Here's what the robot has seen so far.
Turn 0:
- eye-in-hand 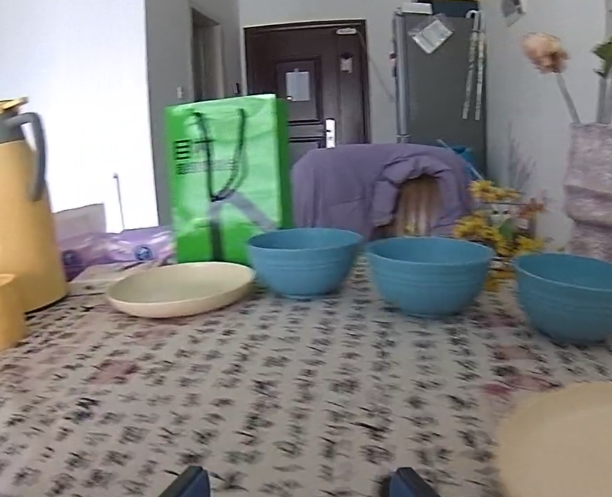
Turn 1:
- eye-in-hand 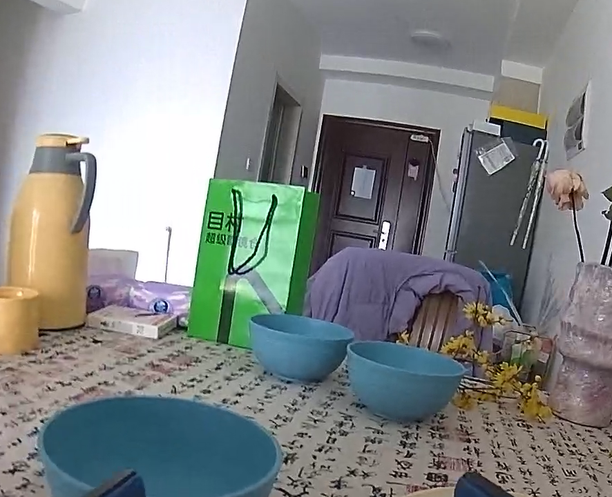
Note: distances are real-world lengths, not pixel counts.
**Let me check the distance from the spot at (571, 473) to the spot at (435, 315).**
0.91 m.

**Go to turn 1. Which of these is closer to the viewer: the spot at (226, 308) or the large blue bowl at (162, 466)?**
The large blue bowl at (162, 466).

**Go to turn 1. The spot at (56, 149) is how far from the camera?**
0.76 m.

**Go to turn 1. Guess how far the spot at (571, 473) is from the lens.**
0.48 m.

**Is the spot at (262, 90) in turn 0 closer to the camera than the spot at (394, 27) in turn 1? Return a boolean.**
False

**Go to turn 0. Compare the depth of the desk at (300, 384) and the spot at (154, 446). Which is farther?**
The desk at (300, 384).

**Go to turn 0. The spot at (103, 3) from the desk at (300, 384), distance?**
3.17 m.

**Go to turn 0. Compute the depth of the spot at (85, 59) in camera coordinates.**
2.88 m.

